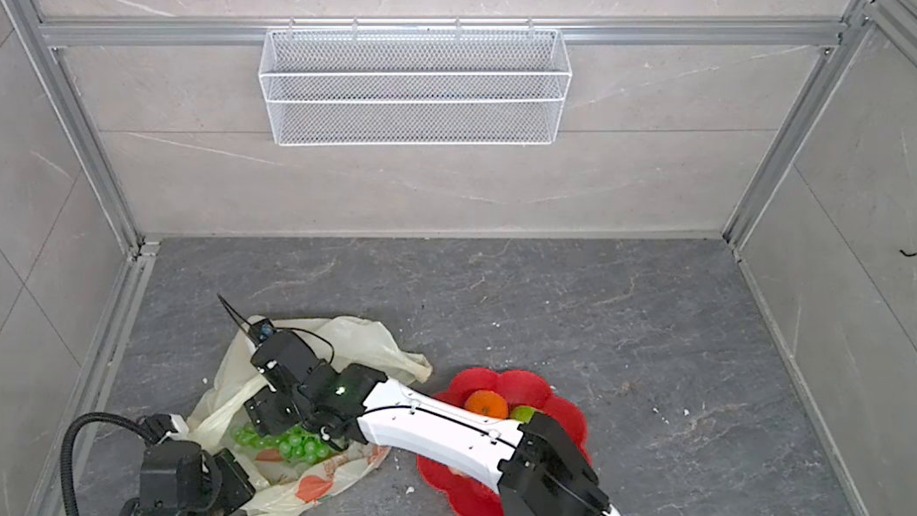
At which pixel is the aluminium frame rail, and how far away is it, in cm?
(142, 251), 123.9 cm
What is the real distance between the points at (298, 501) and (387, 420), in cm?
22.9
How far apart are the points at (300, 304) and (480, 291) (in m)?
0.33
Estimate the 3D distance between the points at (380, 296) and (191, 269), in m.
0.36
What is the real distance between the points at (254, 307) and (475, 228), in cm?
45.5
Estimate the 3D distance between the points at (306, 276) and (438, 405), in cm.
56.7
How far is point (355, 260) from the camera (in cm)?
119.8
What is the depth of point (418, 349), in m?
1.07
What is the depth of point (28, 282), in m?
0.94
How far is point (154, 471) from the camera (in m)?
0.61
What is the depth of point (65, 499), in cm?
57.5
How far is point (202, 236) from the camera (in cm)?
124.1
